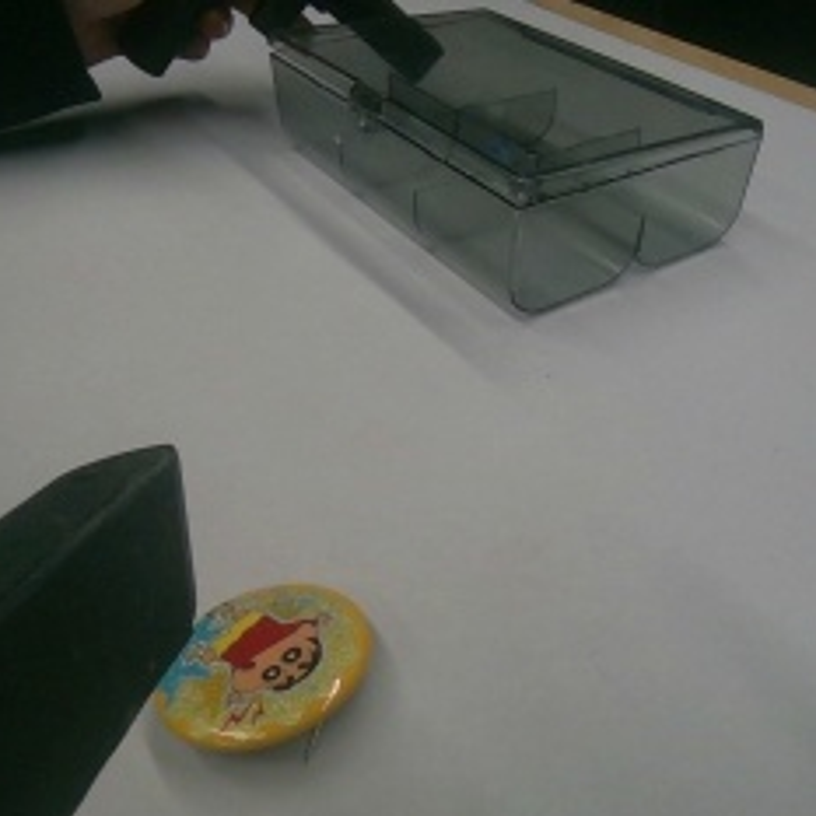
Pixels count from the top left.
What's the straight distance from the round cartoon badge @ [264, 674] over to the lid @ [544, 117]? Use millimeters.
310 mm.
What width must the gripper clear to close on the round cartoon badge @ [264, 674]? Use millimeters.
42 mm.
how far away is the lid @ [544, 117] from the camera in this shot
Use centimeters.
37.5 cm.
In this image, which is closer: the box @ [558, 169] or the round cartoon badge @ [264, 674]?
The round cartoon badge.
